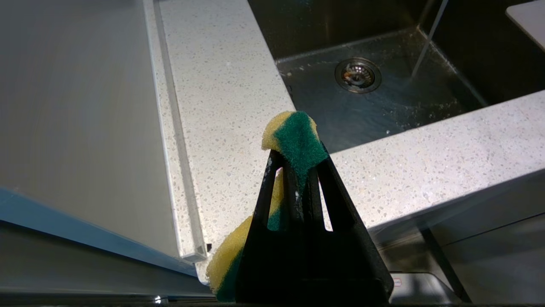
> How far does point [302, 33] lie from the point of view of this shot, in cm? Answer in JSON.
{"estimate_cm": 66.8}
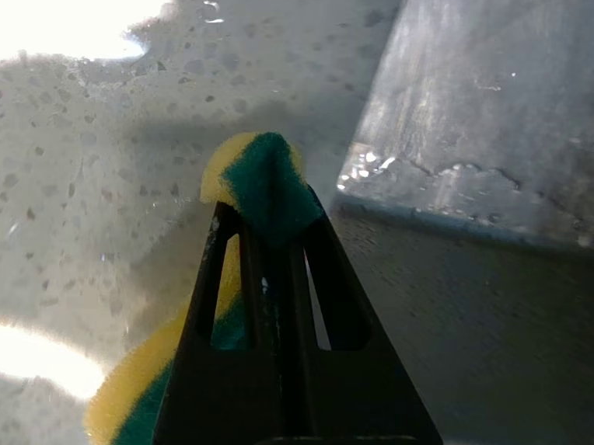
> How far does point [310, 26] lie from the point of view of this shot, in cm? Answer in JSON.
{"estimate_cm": 13.5}
